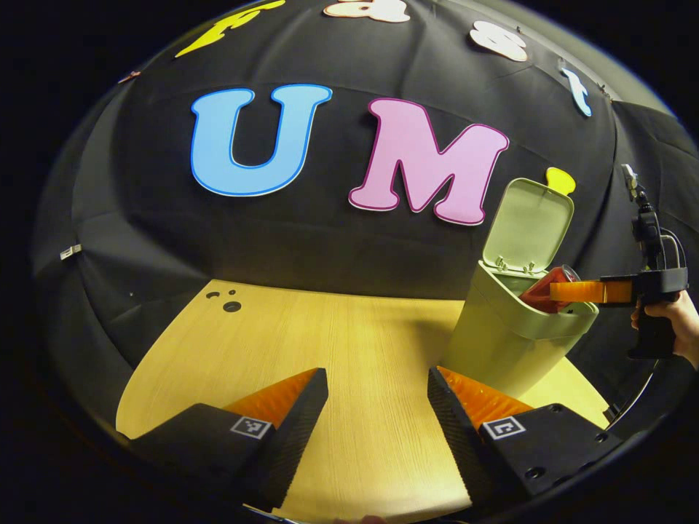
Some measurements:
**Point 408,256 — depth?
A) 38 centimeters B) 62 centimeters**
B)

**Measure how far point 356,231 and point 512,386 are from each other.
A) 53 centimeters B) 35 centimeters**
A)

**Can you tell how far point 290,103 is from the camera?
A) 382 centimeters B) 83 centimeters C) 39 centimeters D) 178 centimeters**
C)

**Where along the depth axis is point 512,386, counting from the camera?
A) 29 centimeters B) 18 centimeters**
A)

